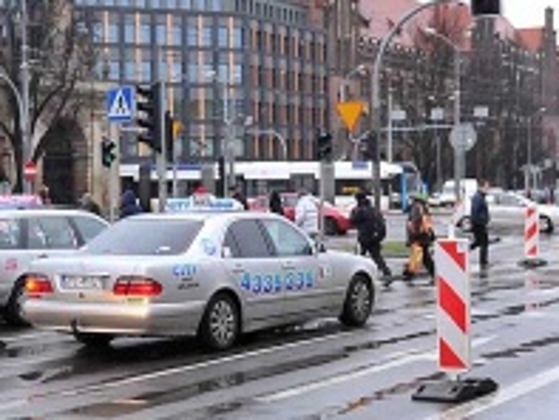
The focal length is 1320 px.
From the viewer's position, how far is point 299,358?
13.4 m

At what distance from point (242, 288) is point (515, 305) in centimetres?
646

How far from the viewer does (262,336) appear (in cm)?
1567

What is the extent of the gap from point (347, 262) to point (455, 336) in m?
5.72

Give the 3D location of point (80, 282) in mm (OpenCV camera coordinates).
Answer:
(-2002, 740, 13571)

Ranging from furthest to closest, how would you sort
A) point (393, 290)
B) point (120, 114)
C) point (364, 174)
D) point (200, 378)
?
point (364, 174)
point (120, 114)
point (393, 290)
point (200, 378)

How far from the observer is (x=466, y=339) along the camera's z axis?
10823mm

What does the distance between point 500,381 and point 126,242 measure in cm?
452

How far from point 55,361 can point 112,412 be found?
3578mm

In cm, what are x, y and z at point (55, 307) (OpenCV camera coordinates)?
(-227, 100, 1364)

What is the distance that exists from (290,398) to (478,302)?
9.80 metres

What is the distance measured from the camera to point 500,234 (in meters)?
47.6

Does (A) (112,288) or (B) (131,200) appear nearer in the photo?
(A) (112,288)

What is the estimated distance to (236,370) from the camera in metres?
12.6

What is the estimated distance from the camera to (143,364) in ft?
43.7

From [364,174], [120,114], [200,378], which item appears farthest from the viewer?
[364,174]

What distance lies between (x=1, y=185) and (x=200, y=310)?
54.2 metres

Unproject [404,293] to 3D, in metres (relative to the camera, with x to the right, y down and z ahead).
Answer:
(2.13, 1.43, 22.30)

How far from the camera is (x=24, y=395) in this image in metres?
11.5

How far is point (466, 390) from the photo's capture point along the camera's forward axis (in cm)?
1061

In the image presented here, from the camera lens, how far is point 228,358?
44.3ft

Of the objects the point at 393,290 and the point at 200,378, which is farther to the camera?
the point at 393,290

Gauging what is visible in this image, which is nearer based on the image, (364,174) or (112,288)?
(112,288)
